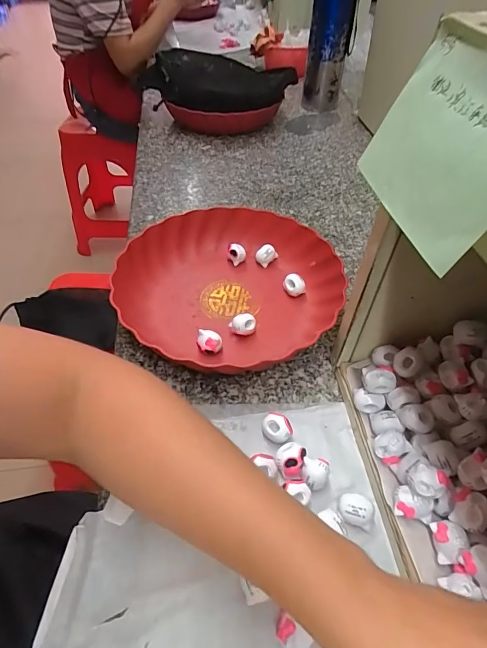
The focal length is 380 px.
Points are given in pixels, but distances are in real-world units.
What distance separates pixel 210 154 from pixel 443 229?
24.85 inches

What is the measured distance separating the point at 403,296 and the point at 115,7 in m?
1.185

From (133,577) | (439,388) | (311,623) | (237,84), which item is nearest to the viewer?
(311,623)

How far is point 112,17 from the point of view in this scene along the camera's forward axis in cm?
102.4

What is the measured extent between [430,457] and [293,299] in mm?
228

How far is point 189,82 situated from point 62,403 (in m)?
0.787

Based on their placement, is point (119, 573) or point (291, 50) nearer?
point (119, 573)

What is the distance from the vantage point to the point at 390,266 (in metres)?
0.274

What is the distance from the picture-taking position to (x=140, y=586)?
254 mm

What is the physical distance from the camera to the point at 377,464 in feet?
0.985

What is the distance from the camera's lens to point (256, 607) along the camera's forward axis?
9.74 inches

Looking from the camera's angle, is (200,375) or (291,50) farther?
(291,50)

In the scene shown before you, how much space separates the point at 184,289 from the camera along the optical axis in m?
0.452

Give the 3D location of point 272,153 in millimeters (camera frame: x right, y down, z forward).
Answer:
(55, -322, 719)

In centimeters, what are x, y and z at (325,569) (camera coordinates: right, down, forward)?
(3.6, 10.8, 16.8)

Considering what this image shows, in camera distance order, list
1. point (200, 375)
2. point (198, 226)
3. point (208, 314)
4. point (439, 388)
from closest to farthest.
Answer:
point (439, 388)
point (200, 375)
point (208, 314)
point (198, 226)

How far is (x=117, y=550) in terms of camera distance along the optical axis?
0.891 ft

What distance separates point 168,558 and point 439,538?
0.185 meters

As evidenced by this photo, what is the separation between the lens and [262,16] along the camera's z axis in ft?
4.767

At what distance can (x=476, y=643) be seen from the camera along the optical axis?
14.2 centimetres

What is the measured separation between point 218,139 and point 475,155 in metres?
0.689

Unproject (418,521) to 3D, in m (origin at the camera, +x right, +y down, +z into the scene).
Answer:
(0.124, 0.140, 0.270)

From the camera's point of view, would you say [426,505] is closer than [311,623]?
No
